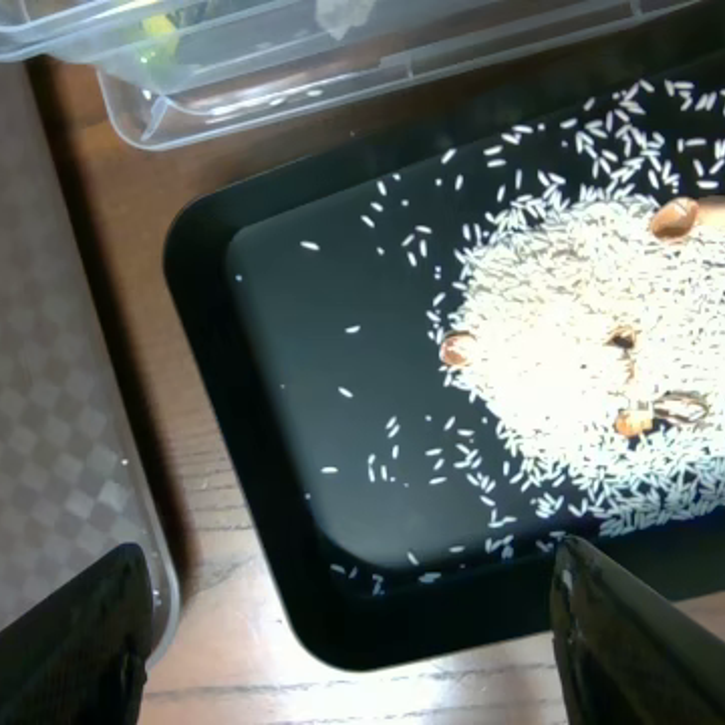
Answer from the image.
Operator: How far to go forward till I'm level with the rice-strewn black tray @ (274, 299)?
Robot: 184 millimetres.
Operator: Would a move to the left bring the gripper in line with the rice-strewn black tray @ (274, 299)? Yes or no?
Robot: yes
